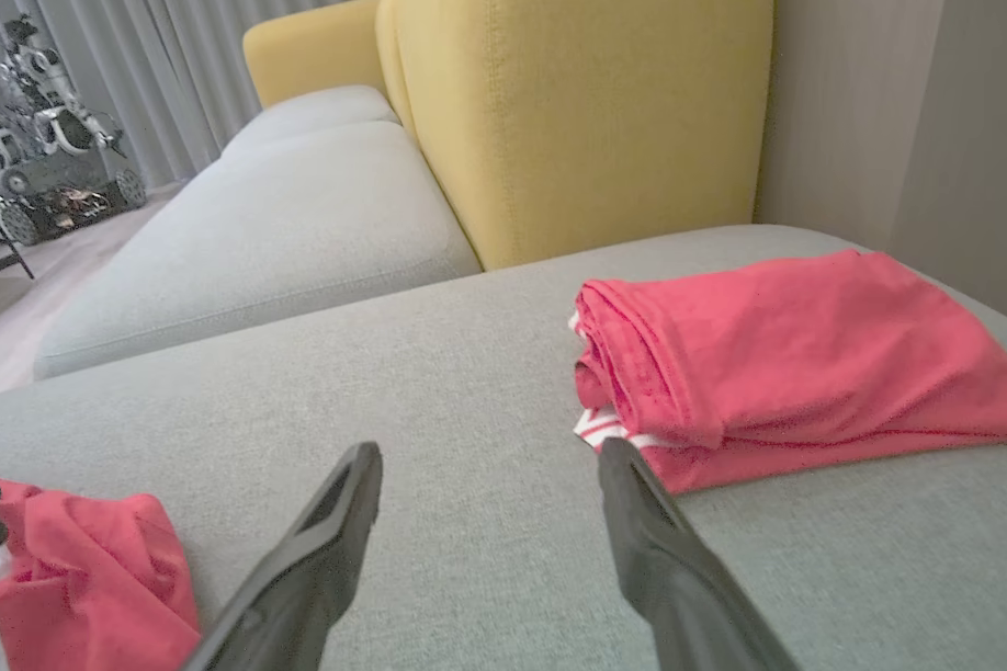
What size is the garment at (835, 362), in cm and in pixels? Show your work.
Real size ≈ 19.8 cm
Opposite edges: (578, 393), (996, 343)
Apparent size = √((996 − 578)² + (393 − 343)²) = 421 px
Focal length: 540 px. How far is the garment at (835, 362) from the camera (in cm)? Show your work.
Distance = focal length × real size / apparent size = 540 × 19.8 / 421 = 25.4 cm
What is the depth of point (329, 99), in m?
2.178
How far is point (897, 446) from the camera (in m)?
0.236
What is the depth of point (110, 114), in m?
3.103
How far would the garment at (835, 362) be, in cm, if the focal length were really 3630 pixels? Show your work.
Distance = focal length × real size / apparent size = 3630 × 19.8 / 421 = 170.7 cm
